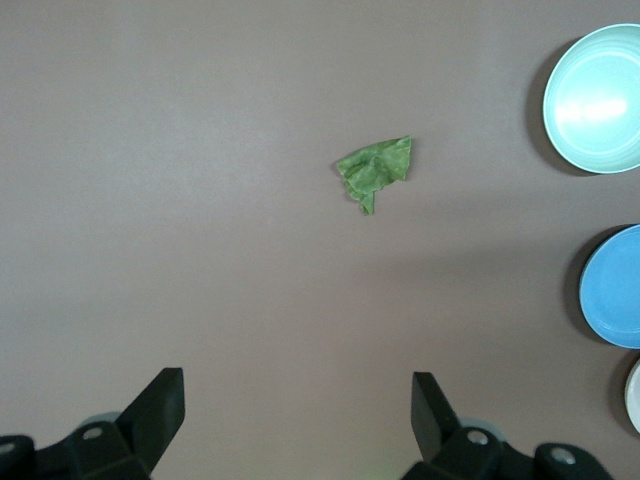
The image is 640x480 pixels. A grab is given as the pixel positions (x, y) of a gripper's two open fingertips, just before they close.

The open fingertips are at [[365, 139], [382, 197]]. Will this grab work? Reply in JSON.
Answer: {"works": true}

